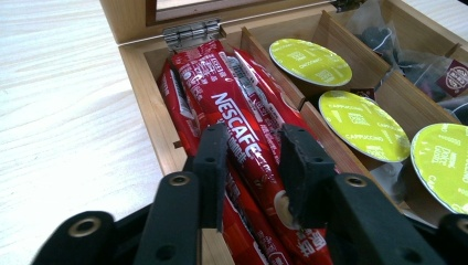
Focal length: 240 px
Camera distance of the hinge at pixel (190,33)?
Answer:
approx. 14.9 cm
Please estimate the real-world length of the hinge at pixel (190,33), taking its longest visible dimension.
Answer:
approx. 3.8 cm
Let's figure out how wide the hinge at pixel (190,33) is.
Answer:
approx. 1.4 cm
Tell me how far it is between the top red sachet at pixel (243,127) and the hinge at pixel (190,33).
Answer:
approx. 8.0 cm
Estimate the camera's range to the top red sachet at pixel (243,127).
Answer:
approx. 10.5 cm
